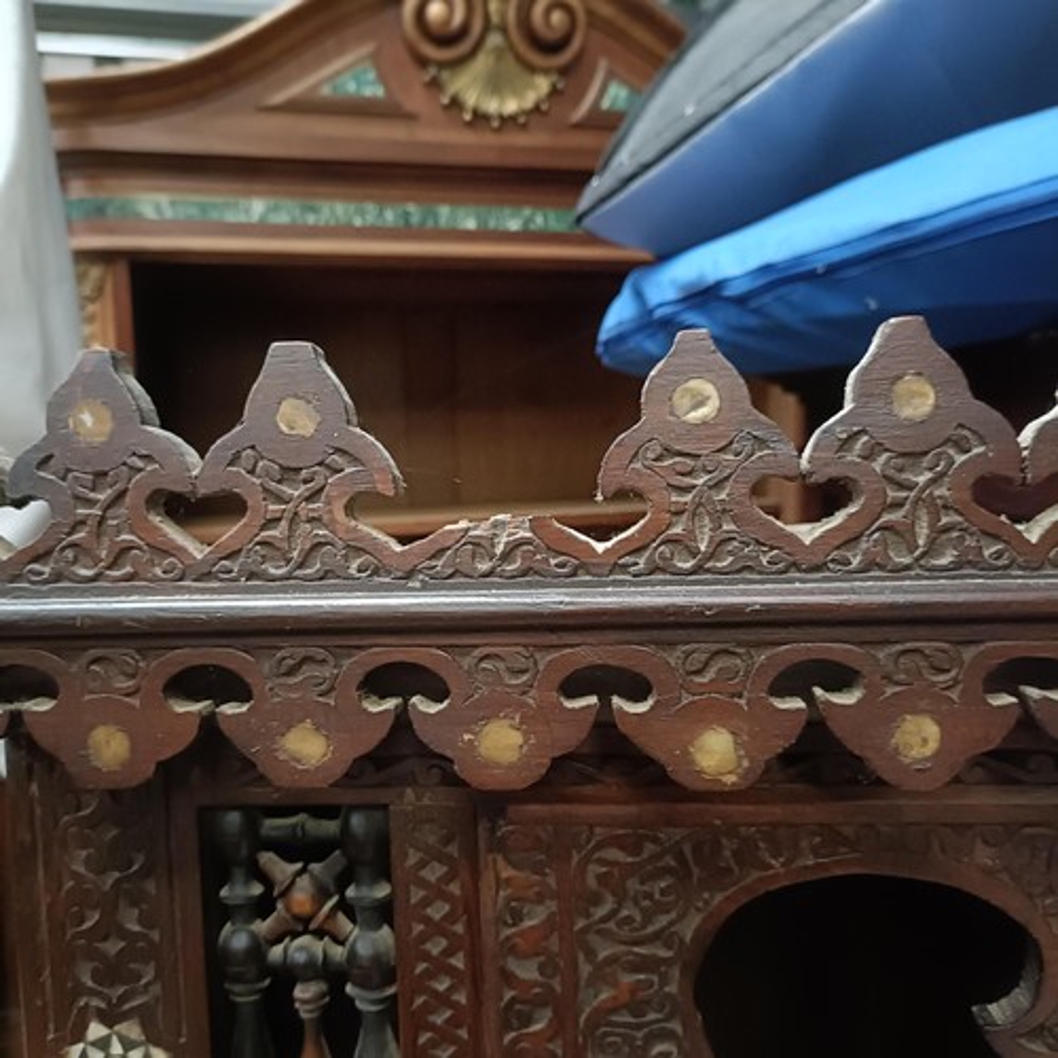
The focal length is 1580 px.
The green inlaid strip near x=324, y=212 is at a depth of 1.86 m.
